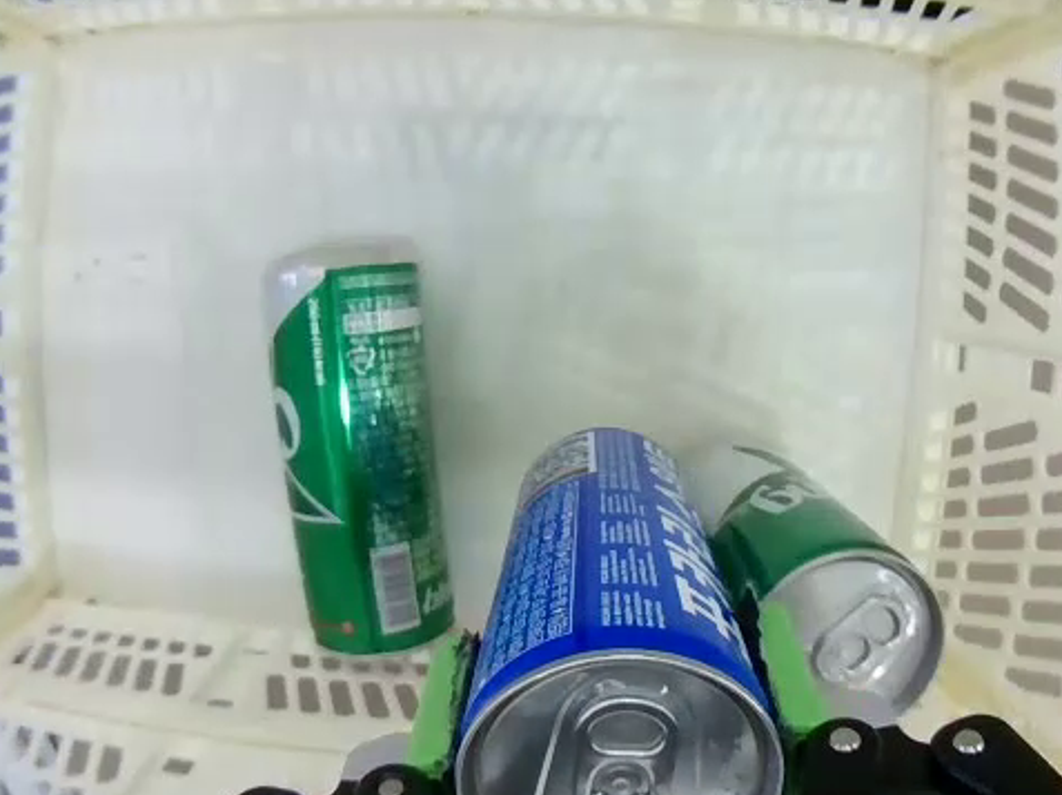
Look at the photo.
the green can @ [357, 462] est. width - 4.8 cm
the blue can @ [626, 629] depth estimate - 10.5 cm
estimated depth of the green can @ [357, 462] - 24.1 cm
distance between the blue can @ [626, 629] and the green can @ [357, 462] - 15.7 cm
